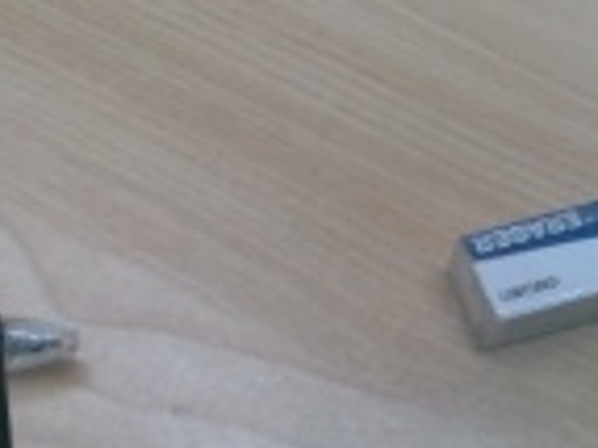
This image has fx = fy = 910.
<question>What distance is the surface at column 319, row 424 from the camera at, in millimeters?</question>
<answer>148 millimeters</answer>
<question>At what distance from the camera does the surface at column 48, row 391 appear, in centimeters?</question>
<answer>15 centimeters</answer>
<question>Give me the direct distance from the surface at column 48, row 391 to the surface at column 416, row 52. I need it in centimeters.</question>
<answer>10 centimeters</answer>
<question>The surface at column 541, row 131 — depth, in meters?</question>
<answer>0.19 meters</answer>
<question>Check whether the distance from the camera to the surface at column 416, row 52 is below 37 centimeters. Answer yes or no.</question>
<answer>yes</answer>
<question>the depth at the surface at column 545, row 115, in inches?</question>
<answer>7 inches</answer>
